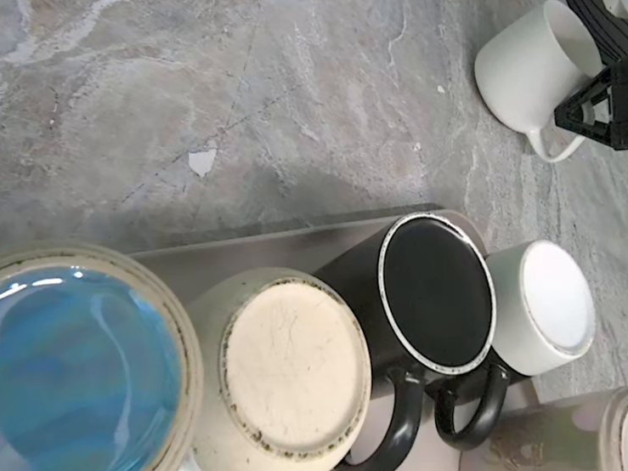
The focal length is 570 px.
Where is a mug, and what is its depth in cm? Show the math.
Location: (540, 58)
Edges: (503, 123), (591, 36)
Size in the image = sqrt((591 - 503)**2 + (123 - 36)**2) = 124 px
Physical size ~ 11.8 cm
Depth = focal length * physical size / size in the image = 570 * 11.8 / 124 = 54.2 cm
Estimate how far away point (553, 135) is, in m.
0.57
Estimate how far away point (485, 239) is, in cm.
48.6
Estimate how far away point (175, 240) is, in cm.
32.0
